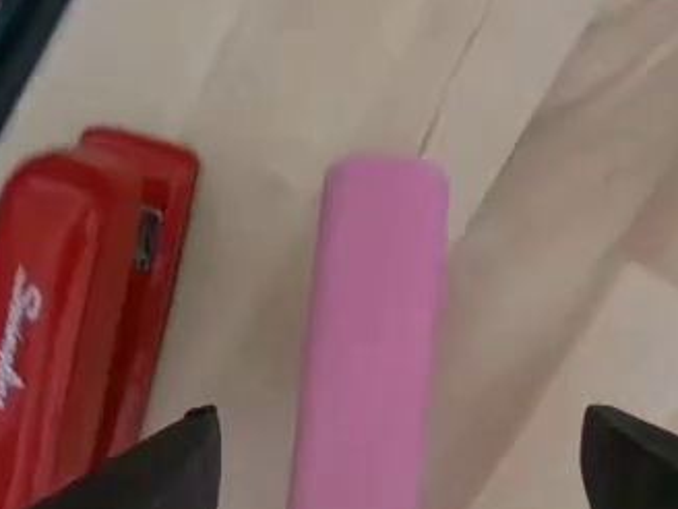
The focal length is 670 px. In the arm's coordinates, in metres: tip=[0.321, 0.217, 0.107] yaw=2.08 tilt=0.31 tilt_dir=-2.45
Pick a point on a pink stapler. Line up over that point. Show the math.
Pink stapler: at (360, 421)
Spot straight below the gripper: (402, 390)
Gap right in the picture ≈ -0.009 m
Gap up in the picture ≈ -0.006 m
Picture right, in the arm's axes = (cos(yaw), sin(yaw)) = (cos(2.08), sin(2.08)) = (-0.487, 0.873)
Picture up, in the arm's axes = (-sin(yaw), cos(yaw)) = (-0.873, -0.487)
Move = gap right × picture right + gap up × picture up = -0.009 × (-0.487, 0.873) + (-0.006) × (-0.873, -0.487) = (0.010, -0.005) m
New position = tip + move = (0.321, 0.217) + (0.010, -0.005) = (0.331, 0.212) m
Distance to move = √(0.010² + (-0.005)²) = 0.011 m
Lined up before moving (within 0.02 m)? 0.011 < 0.02, so yes
